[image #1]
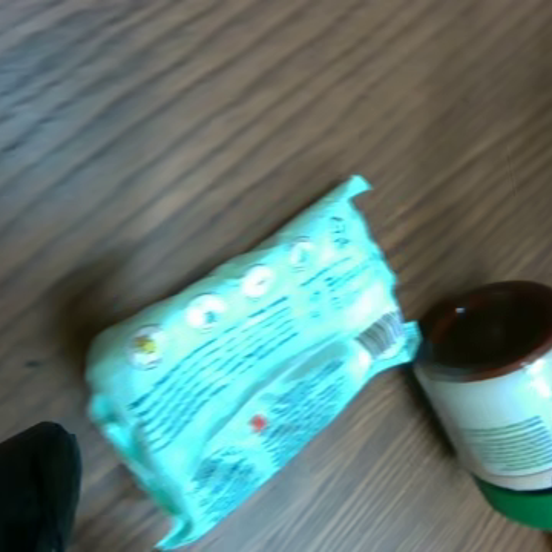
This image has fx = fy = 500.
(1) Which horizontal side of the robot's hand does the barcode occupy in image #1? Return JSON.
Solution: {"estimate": "right"}
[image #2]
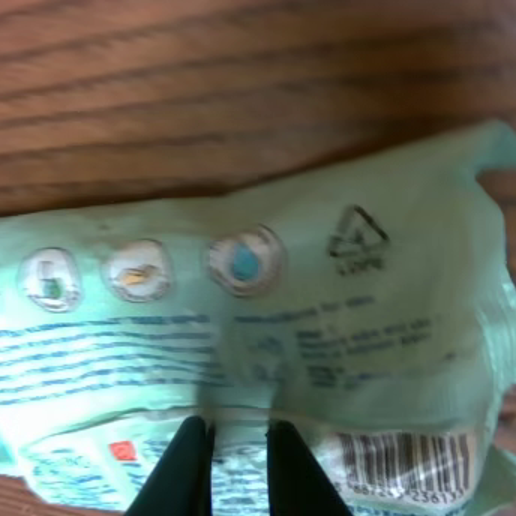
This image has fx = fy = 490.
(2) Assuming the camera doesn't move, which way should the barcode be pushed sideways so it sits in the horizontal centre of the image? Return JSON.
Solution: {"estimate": "left"}
